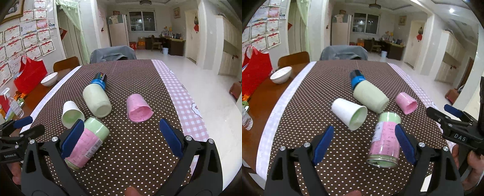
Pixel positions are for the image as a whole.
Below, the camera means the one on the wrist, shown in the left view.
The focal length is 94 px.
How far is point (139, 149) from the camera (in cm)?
19.3
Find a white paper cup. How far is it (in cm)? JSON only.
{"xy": [72, 114], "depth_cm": 26.0}
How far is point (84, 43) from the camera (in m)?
1.97
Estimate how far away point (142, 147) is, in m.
0.20
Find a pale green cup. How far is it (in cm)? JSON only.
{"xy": [96, 102], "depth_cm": 25.6}
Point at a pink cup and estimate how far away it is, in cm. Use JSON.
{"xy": [138, 108], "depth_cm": 24.1}
